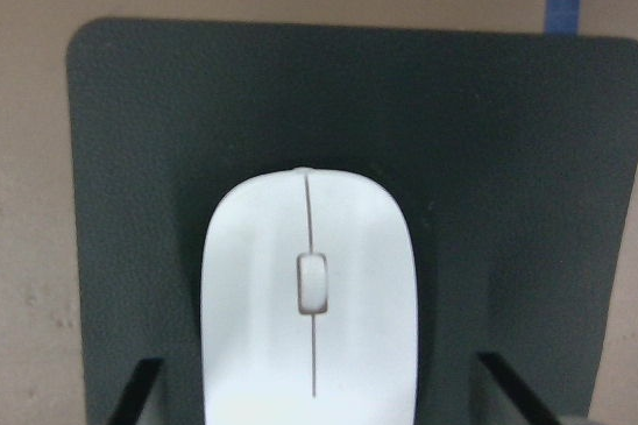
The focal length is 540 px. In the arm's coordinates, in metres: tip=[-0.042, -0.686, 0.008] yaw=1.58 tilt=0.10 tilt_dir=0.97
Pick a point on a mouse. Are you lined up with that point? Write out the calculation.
Mouse: at (310, 299)
Spot straight below the gripper: (315, 371)
Offset right in the image ≈ -0.004 m
Offset up in the image ≈ 0.028 m
Image right, in the arm's axes = (cos(yaw), sin(yaw)) = (cos(1.58), sin(1.58)) = (-0.009, 1.000)
Image up, in the arm's axes = (-sin(yaw), cos(yaw)) = (-1.000, -0.009)
Move = offset right × image right + offset up × image up = -0.004 × (-0.009, 1.000) + 0.028 × (-1.000, -0.009) = (-0.028, -0.004) m
New position = tip + move = (-0.042, -0.686) + (-0.028, -0.004) = (-0.070, -0.690) m
Distance to move = √((-0.028)² + (-0.004)²) = 0.028 m
Lined up (within 0.02 m)? 0.028 ≥ 0.02, so no
